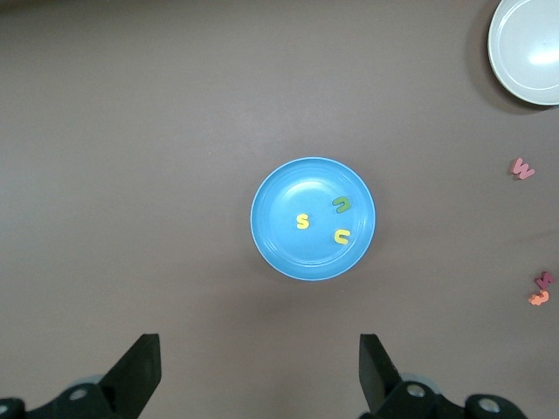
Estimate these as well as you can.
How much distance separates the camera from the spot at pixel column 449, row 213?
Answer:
Approximately 55.6 cm.
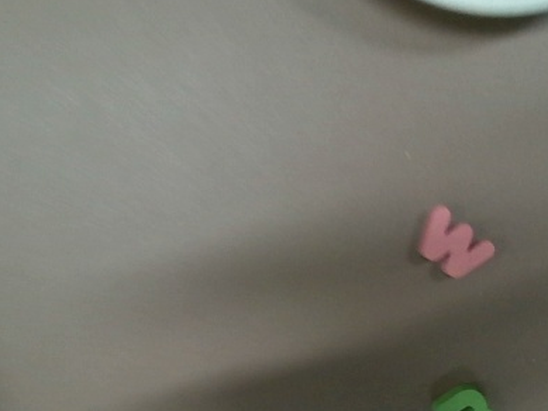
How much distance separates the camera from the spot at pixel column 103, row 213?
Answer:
Approximately 24.8 cm.
